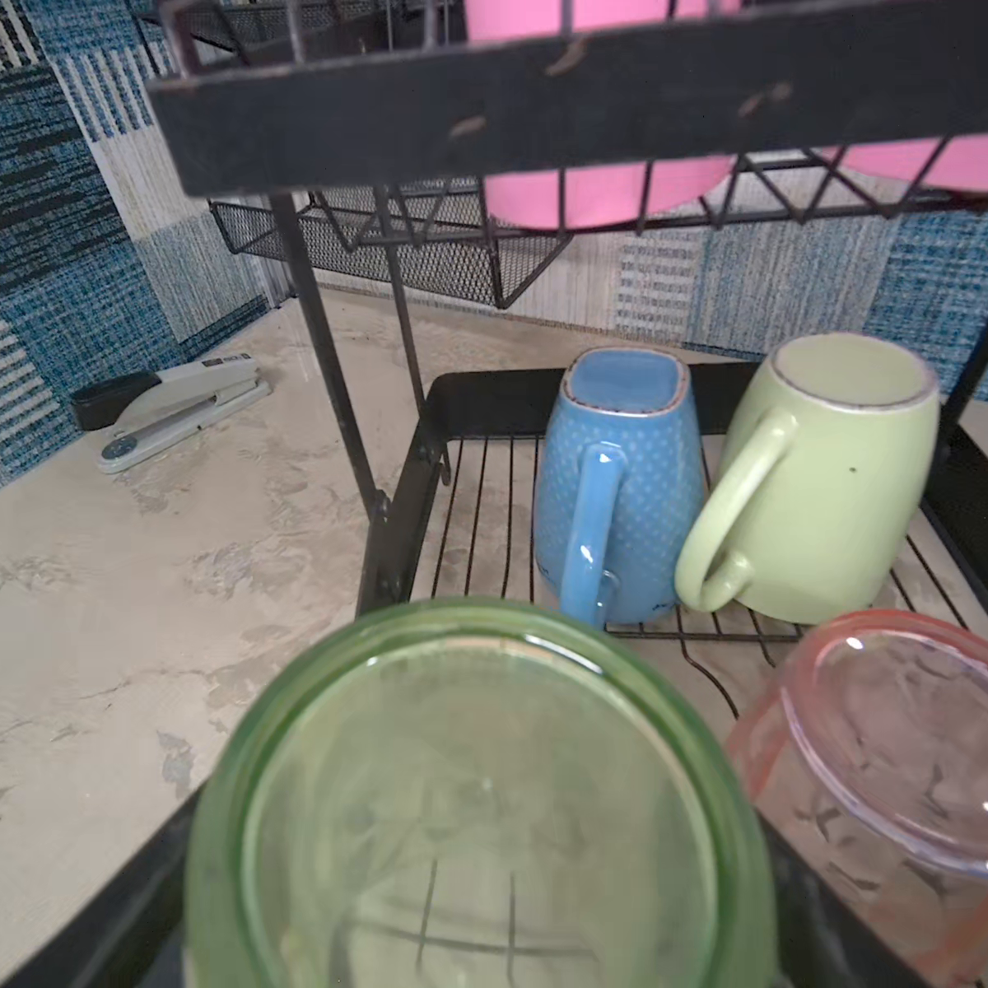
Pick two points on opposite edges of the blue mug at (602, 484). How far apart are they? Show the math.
Actual size ≈ 7.2 cm
Endpoints: (539, 478), (702, 496)
Size in pixels = √((702 - 539)² + (496 - 478)²) = 164 px
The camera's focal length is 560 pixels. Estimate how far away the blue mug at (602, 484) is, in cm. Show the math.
Distance = focal length · actual size / size in pixels = 560 · 7.2 / 164 = 24.6 cm
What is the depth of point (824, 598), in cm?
25.4
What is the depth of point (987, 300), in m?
0.39
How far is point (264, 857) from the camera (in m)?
0.07
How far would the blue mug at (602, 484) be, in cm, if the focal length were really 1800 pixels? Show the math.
Distance = focal length · actual size / size in pixels = 1800 · 7.2 / 164 = 79.0 cm
